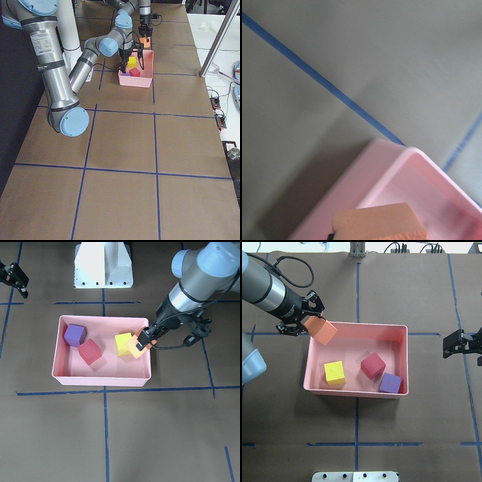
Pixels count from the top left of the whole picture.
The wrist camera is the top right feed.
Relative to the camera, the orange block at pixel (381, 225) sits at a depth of 6.0 in.
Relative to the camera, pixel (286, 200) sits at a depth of 12.6 in.
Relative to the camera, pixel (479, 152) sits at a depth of 17.4 in.
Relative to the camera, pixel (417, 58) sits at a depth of 14.4 in.
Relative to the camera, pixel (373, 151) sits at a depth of 12.9 in.
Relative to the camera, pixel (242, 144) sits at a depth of 11.5 in.
